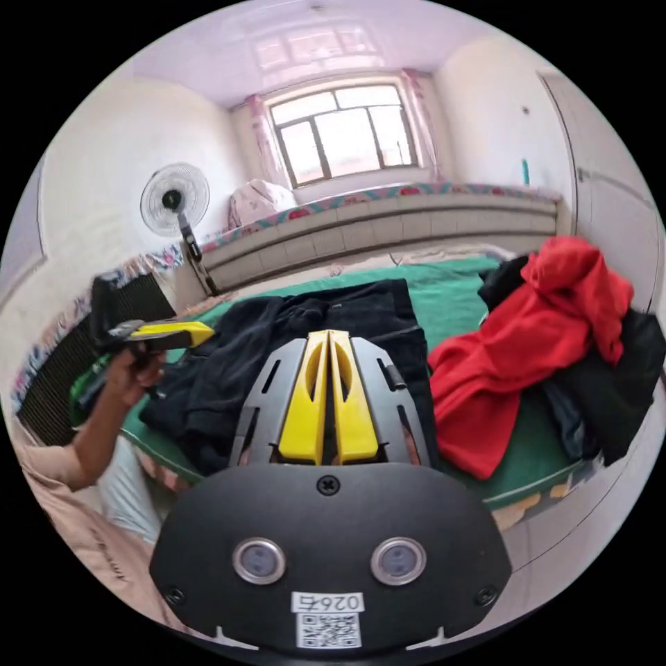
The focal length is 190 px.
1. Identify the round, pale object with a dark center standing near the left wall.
It is an electric fan.
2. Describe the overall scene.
A gripper with yellow-tipped jaws is held over a bed with a green cover, where dark clothing is spread out and a red garment lies in a pile with other dark clothes on the right. A person on the left holds another yellow-tipped gripper. Behind the bed are pale walls, a fan and a bright window with pink curtains.
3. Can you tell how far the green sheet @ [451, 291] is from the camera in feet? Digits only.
1.9
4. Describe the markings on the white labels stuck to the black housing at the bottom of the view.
One label has the characters "026右" printed upside down, and the other carries a black-and-white QR code.
